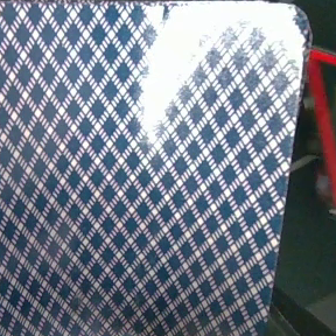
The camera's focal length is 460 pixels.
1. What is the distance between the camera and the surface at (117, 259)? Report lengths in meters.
approximately 0.075 meters
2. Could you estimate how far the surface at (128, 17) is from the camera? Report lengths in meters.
approximately 0.065 meters
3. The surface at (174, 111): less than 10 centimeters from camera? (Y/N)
Y
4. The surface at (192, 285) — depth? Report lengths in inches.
approximately 3.0 inches
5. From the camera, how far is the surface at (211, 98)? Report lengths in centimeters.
approximately 6.9 centimeters
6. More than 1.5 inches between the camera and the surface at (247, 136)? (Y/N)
Y
